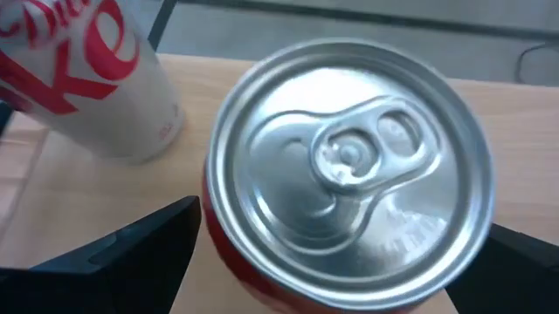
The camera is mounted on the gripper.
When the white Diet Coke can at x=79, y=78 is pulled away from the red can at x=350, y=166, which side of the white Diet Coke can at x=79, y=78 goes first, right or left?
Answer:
left
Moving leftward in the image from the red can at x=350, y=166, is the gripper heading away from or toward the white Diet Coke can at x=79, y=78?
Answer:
toward
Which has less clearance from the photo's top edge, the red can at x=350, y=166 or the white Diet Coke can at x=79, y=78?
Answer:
the white Diet Coke can
